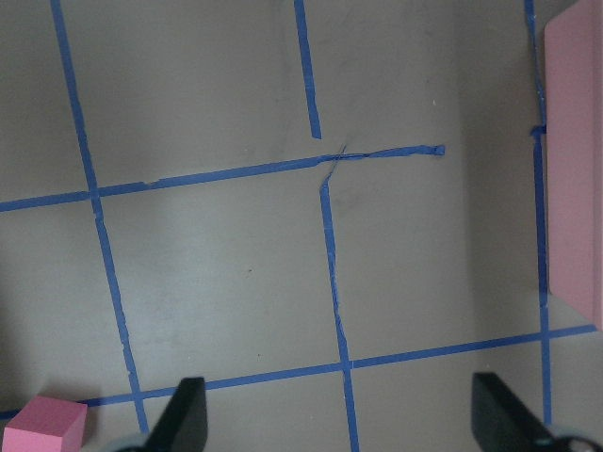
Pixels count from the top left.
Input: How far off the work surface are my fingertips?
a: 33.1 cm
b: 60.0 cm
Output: a
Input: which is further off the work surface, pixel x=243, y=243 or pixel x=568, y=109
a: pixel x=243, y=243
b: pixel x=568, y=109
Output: b
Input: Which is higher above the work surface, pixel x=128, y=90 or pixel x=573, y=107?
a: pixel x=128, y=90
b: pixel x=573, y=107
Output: b
